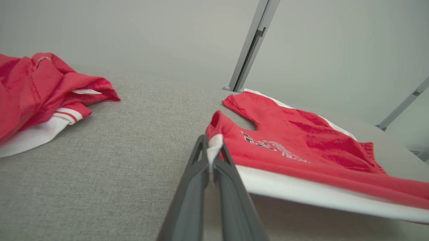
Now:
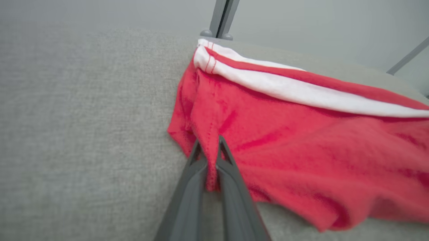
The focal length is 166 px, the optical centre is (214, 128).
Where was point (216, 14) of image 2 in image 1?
[234, 78]
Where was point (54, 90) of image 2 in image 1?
[173, 104]
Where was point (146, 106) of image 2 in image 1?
[205, 113]
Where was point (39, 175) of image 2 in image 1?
[176, 125]
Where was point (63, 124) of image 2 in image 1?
[179, 114]
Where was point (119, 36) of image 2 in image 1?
[189, 88]
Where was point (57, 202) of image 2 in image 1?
[182, 132]
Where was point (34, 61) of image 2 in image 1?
[162, 94]
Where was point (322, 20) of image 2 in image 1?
[312, 83]
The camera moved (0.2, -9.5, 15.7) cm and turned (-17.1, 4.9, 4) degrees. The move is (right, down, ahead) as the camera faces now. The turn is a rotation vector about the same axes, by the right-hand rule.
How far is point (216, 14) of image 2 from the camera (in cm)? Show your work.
Same point in image 1: (234, 78)
Lens distortion: small
Corrected for the turn = (234, 78) rotated by (17.1, -4.9, -4) degrees = (216, 16)
Disparity in y = 16 - 14 = 2 px, too small to triangulate
Depth: about 48.8 cm
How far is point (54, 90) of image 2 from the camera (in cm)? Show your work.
Same point in image 1: (173, 104)
Lens distortion: too large to triangulate
Depth: about 10.4 cm
